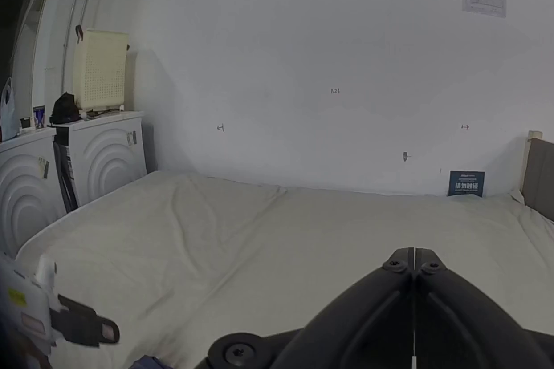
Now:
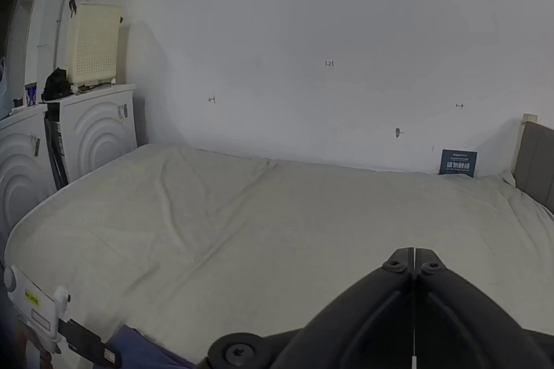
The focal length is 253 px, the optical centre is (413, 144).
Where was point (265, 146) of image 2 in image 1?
[274, 173]
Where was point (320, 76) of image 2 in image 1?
[327, 103]
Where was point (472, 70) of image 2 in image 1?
[476, 91]
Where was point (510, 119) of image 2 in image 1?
[515, 138]
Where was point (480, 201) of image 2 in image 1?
[489, 221]
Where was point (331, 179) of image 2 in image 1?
[342, 205]
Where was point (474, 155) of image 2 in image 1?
[482, 174]
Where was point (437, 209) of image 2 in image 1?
[447, 231]
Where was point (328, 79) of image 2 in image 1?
[335, 107]
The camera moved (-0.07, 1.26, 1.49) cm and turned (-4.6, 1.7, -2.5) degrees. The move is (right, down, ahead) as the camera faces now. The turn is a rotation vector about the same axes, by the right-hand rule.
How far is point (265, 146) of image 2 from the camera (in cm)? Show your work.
Match in image 1: (274, 173)
Lens distortion: too large to triangulate
Depth by eye ≈ 110.7 cm
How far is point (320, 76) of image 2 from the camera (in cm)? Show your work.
Match in image 1: (327, 103)
Lens distortion: too large to triangulate
Depth by eye ≈ 105.9 cm
